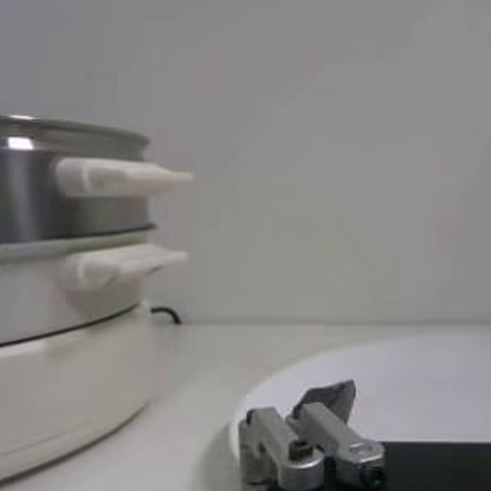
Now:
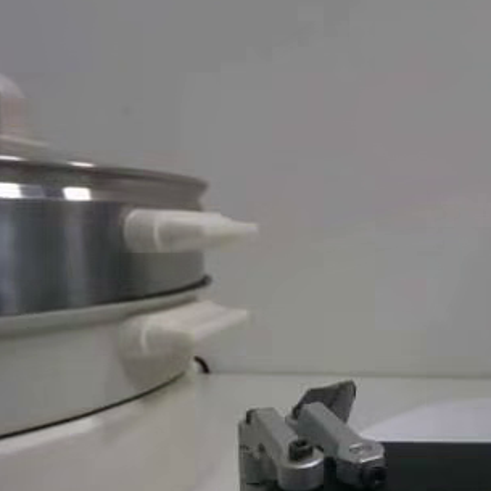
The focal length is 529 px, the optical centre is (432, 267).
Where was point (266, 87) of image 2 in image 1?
[222, 50]
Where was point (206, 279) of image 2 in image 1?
[152, 225]
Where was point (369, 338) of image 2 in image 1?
[329, 289]
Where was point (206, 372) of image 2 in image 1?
[177, 323]
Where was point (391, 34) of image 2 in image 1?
out of view
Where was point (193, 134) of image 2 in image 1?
[155, 97]
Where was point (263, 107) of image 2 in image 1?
[219, 69]
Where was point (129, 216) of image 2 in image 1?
[61, 163]
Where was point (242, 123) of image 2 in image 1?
[200, 85]
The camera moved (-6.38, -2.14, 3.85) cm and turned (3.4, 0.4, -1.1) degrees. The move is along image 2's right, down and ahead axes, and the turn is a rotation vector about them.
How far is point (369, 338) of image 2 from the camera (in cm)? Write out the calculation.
Match in image 1: (329, 289)
Lens distortion: small
Without the rotation = (329, 289) rotated by (-3.4, -0.4, 1.1) degrees = (324, 319)
Parallax in x = 324 - 369 = -45 px
Pixels from centre = 324 - 432 = -108 px
Depth = (focal length × move right - pixels from centre × move ahead) / parallax = (529 × (-6.38) - (-108) × 3.85) / (-45) = (-3375.02 - (-415.8)) / (-45) = -2959.22 / (-45) = 65.8 cm
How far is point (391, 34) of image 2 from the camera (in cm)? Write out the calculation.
Match in image 1: out of view, so can't triangulate
Estimated depth ≈ 62.1 cm
